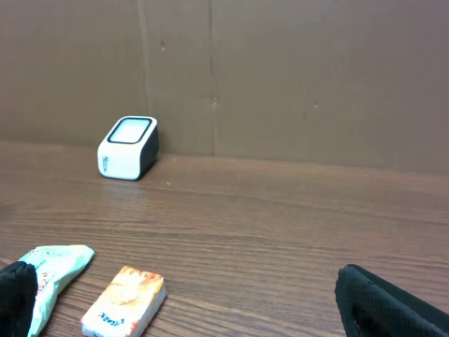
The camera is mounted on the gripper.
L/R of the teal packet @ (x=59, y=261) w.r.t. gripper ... Left
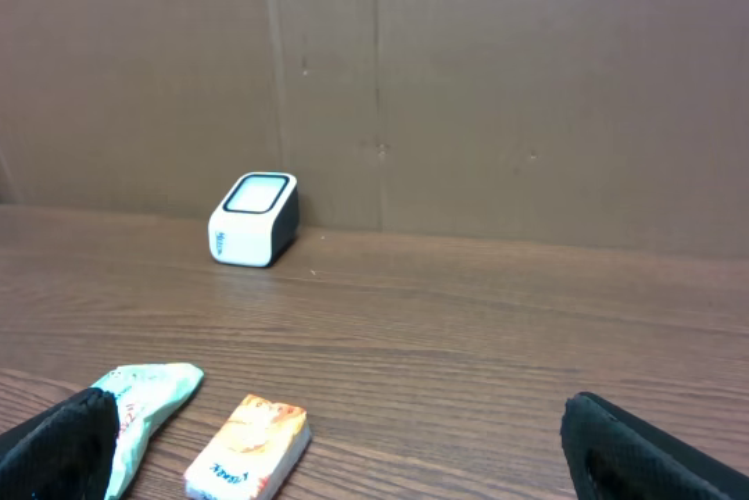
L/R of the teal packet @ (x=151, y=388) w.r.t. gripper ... Left
